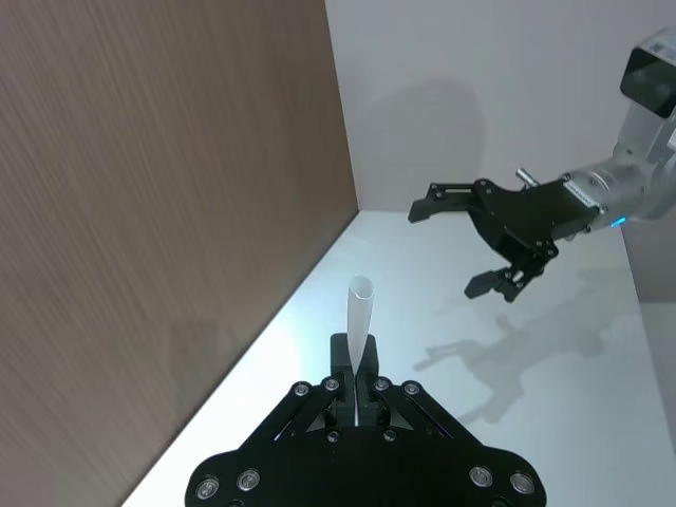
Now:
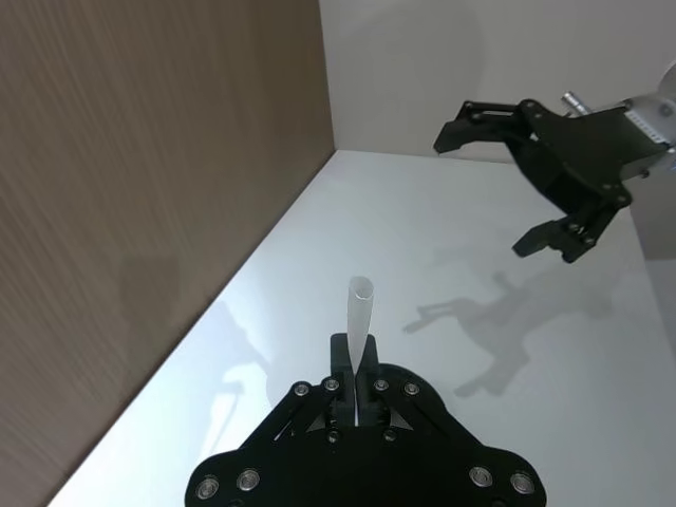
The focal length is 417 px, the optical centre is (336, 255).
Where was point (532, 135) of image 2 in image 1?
[484, 206]
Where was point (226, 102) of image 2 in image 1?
[262, 180]
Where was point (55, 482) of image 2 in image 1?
[122, 491]
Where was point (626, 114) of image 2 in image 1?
[565, 185]
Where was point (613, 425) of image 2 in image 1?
[596, 449]
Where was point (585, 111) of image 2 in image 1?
[534, 183]
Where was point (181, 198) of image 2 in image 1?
[225, 258]
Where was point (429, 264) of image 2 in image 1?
[439, 310]
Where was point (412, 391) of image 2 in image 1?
on the gripper
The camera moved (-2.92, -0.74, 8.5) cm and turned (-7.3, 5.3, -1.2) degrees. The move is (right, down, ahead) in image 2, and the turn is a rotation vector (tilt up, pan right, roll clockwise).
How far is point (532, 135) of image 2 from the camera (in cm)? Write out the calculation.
In image 1: (484, 206)
Lens distortion: small
Without the rotation = (484, 206) rotated by (7.3, -5.3, 1.2) degrees = (446, 156)
Shift in x = 446 − 532 = -86 px
Pixels from centre = 446 − 336 = 110 px
Depth = (focal length × move right − pixels from centre × move ahead) / shift = (417 × (-2.92) − 110 × 8.5) / (-86) = (-1217.64 − 935) / (-86) = -2152.64 / (-86) = 25.0 cm
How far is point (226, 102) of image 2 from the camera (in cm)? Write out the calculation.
In image 1: (262, 180)
Lens distortion: small
Without the rotation = (262, 180) rotated by (7.3, -5.3, 1.2) degrees = (221, 119)
Shift in y = 119 − 102 = 17 px
Pixels from centre = 119 − 255 = -136 px
Depth = (focal length × move down − pixels from centre × move ahead) / shift = (417 × (-0.74) − (-136) × 8.5) / 17 = (-308.58 − (-1156)) / 17 = 847.42 / 17 = 49.8 cm
